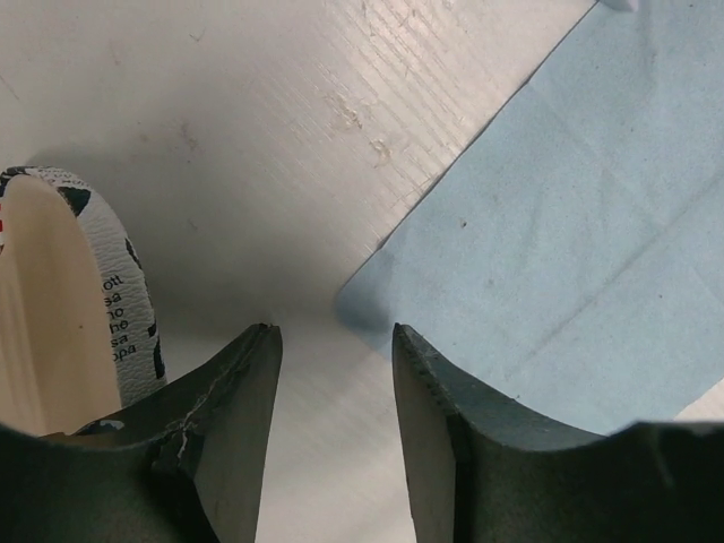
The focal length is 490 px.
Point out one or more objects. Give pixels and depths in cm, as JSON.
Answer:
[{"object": "open white-and-black printed case", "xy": [117, 306], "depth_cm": 9.0}, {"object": "cloth", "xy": [621, 204], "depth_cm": 15.0}]

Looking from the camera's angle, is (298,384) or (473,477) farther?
(298,384)

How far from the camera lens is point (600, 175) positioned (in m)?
0.15

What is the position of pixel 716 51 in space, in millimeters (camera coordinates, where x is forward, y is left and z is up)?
(137, -95, 59)

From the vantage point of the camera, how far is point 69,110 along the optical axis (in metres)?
0.12

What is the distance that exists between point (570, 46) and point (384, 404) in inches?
4.70

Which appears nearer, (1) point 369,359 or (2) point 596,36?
(2) point 596,36

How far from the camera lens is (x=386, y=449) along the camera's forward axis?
17.4cm

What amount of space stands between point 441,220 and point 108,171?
0.09 meters

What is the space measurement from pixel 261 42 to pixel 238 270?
0.06 meters

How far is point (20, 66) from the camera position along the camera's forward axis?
0.375ft

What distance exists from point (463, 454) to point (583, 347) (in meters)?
0.12

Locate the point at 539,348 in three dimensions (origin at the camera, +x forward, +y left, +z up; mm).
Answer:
(166, -59, -26)

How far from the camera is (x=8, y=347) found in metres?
0.13

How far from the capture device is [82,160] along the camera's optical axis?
12.4 centimetres

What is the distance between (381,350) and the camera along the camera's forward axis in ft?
0.52

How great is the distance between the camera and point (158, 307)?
14.2 cm

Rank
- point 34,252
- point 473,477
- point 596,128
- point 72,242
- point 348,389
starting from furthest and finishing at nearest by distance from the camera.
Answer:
point 348,389, point 596,128, point 34,252, point 72,242, point 473,477
